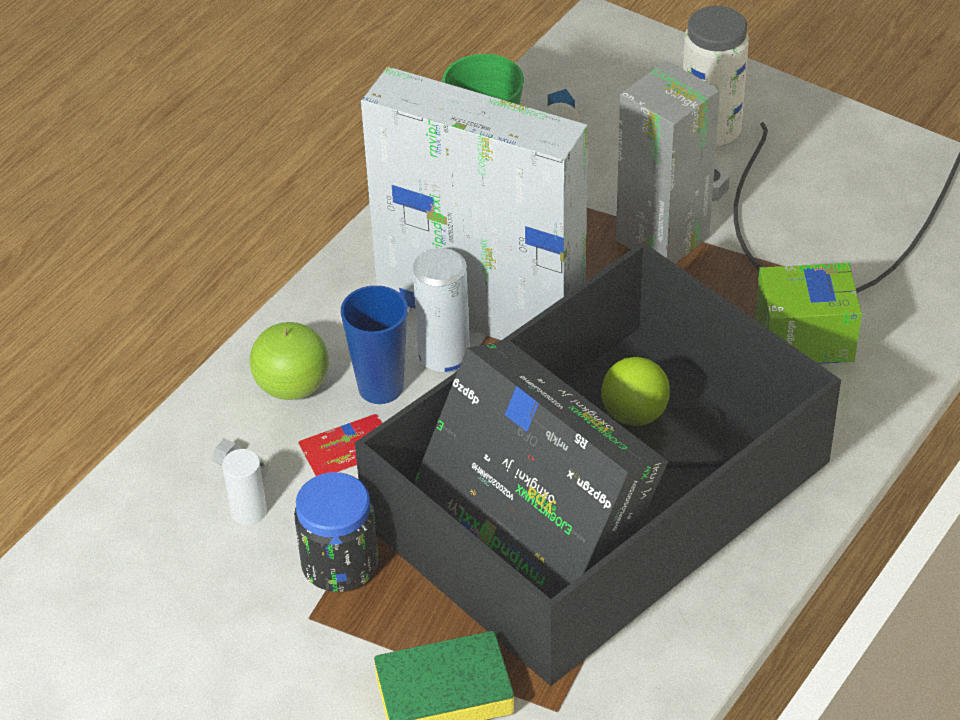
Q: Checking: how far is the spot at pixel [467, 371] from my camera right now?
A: Around 6.6 ft
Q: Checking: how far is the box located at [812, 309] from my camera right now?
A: Around 7.2 ft
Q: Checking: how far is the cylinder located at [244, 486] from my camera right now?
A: Around 6.8 ft
